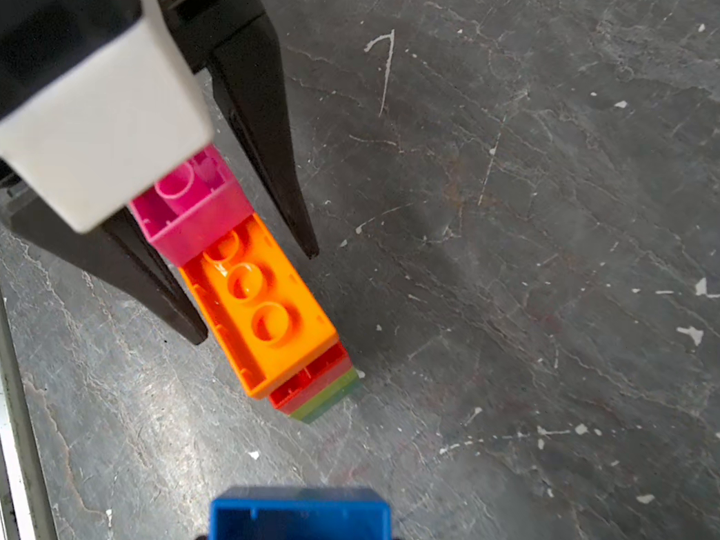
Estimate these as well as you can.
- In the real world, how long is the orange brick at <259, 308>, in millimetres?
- ~49 millimetres
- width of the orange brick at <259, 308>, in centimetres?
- ~3.2 centimetres
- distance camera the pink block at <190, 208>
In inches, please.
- ~5.7 inches
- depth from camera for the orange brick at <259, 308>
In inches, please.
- ~5.9 inches
